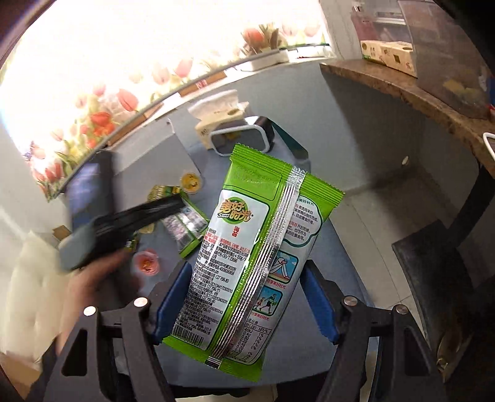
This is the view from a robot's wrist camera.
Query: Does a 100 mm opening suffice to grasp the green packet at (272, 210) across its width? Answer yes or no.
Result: Yes.
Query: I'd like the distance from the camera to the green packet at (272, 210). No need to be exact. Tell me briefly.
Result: Close to 107 mm.
